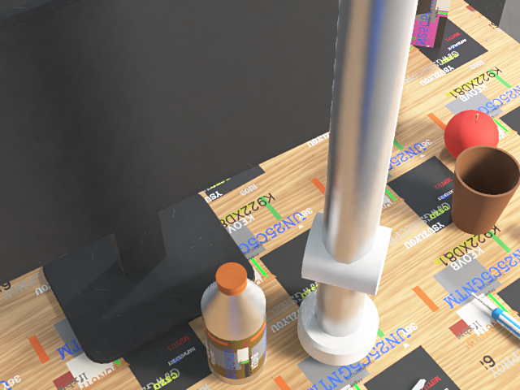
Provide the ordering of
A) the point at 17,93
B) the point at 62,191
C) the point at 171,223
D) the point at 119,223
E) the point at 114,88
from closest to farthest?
the point at 17,93, the point at 114,88, the point at 62,191, the point at 119,223, the point at 171,223

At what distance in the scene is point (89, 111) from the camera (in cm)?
76.6

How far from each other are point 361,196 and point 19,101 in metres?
0.302

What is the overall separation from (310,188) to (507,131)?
0.290 meters

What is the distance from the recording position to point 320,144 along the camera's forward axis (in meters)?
1.139

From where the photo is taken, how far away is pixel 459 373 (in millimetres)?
933

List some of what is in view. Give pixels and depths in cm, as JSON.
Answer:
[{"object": "cup", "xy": [486, 179], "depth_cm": 104.5}, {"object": "monitor", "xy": [145, 145], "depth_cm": 84.0}]

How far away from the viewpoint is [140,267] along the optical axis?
1.007 metres

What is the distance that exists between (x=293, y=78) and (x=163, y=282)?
29.3 centimetres

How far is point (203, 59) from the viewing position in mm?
797

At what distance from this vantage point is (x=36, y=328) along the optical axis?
38.26 inches

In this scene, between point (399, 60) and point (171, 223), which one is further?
point (171, 223)

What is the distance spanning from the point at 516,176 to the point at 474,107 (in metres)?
0.208

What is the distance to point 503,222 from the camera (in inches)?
41.62

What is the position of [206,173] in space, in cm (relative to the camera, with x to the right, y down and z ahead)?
(-5.9, -2.4, 92.7)

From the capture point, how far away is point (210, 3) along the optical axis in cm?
75.1

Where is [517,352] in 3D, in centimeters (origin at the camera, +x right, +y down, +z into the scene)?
(29.1, 17.8, 94.7)

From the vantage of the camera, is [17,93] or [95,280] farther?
[95,280]
